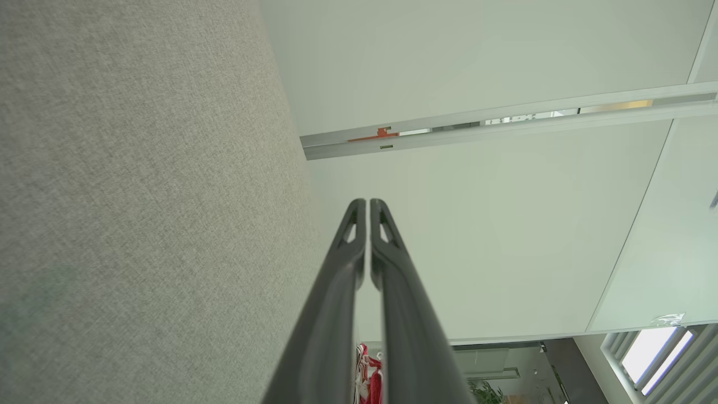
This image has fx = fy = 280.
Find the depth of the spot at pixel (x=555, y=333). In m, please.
1.117 meters, roughly.
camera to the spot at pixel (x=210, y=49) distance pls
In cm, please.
Approximately 23.2 centimeters.
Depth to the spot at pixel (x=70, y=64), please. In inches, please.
Estimated at 5.0 inches.
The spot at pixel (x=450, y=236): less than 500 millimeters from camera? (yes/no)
no
